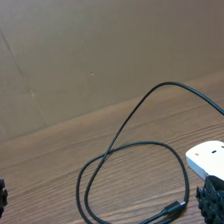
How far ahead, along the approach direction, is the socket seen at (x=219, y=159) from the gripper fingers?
About 137 millimeters.
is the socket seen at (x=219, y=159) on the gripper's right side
Yes.
